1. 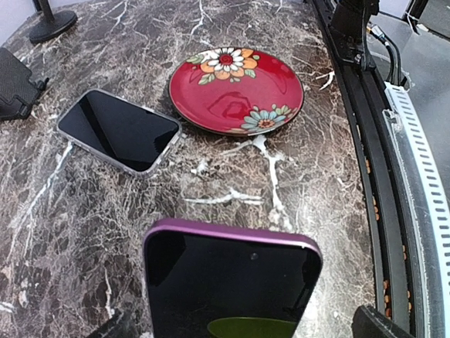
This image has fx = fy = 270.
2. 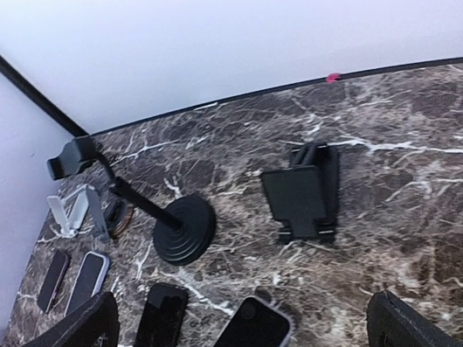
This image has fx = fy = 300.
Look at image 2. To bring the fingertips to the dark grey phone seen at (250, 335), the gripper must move 0.8 cm to the right, 21.8 cm down and 12.3 cm forward.
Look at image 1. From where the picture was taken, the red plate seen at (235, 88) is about 30.4 cm away.
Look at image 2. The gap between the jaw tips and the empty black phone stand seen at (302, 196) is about 23.3 cm.
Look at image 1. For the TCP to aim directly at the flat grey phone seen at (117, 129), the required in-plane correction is 13.6 cm to the left and 3.7 cm up.
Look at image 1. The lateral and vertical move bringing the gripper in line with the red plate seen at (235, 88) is 1.0 cm to the left and 7.1 cm up.
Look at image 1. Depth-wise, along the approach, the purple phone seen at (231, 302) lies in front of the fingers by 1.2 cm.
